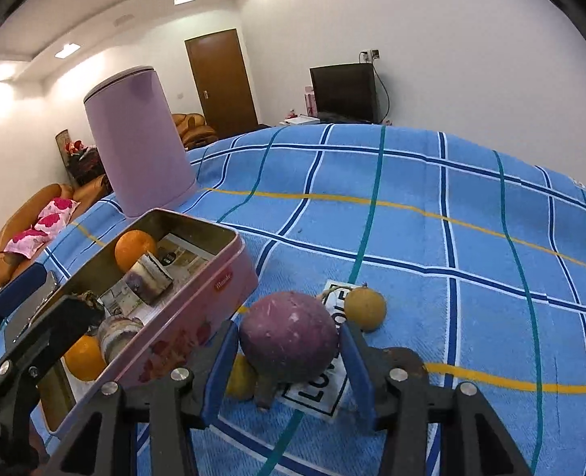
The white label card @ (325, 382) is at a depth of 12.3 cm.
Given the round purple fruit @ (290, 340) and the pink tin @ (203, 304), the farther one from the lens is the pink tin.
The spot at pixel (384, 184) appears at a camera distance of 26.5 cm.
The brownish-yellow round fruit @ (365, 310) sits 14.0 cm from the camera.
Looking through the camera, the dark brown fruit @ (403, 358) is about 10.5 cm away.
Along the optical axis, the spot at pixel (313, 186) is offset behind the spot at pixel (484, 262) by 12.3 cm.
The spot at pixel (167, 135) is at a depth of 31.1 cm.
